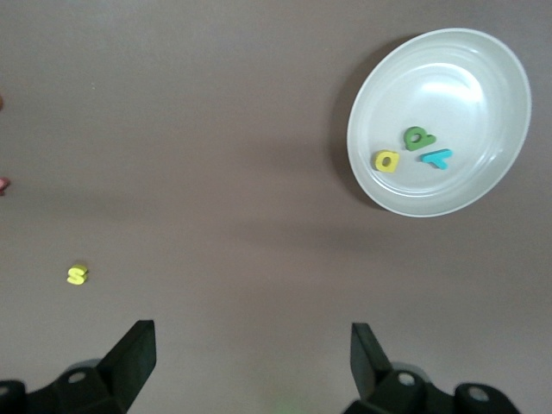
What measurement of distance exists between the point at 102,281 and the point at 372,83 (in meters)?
0.405

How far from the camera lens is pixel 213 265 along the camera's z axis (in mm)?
431

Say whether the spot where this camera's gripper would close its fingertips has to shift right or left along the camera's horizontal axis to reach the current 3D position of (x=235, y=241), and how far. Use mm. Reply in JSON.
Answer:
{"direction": "left", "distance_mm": 42}

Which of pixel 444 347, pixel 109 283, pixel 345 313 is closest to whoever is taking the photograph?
pixel 109 283

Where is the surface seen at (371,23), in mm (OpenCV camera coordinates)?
(94, -187, 335)

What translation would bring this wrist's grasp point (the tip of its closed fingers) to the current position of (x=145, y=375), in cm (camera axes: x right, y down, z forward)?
(-4.5, 1.1, -2.4)

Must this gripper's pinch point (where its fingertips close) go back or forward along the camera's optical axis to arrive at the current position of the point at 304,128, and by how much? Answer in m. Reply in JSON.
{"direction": "forward", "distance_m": 0.207}

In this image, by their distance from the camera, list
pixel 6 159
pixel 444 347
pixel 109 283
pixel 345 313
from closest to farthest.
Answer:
pixel 6 159
pixel 109 283
pixel 345 313
pixel 444 347

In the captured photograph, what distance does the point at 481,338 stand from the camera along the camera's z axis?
1.629 ft

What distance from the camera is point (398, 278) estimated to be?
45.0 centimetres

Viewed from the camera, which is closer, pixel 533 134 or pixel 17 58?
pixel 17 58

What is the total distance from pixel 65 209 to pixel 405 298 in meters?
0.453

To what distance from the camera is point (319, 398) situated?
1.737 feet

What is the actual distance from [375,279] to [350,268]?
0.132ft

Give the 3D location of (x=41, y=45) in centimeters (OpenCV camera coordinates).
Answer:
(-23.4, -16.2, 32.8)

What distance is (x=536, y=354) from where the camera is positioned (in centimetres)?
51.3

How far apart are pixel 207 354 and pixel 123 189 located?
0.266m

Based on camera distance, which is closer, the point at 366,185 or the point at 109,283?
the point at 366,185

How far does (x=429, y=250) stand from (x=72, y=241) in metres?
0.453

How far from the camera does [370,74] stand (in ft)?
1.075

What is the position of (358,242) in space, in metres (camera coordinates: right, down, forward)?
(0.103, 0.044, 0.428)

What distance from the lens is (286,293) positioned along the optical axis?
1.484ft

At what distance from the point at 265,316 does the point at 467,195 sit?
0.991 feet

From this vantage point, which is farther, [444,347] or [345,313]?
[444,347]

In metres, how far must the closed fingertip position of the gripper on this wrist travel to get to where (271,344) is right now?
0.349

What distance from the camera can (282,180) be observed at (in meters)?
0.393

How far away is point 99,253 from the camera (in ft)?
1.367
